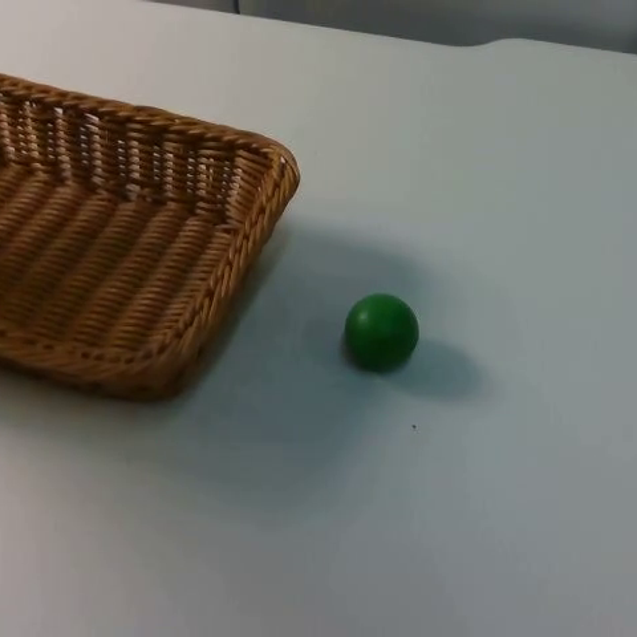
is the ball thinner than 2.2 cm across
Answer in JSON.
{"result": false}
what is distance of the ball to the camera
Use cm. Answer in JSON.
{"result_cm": 47}
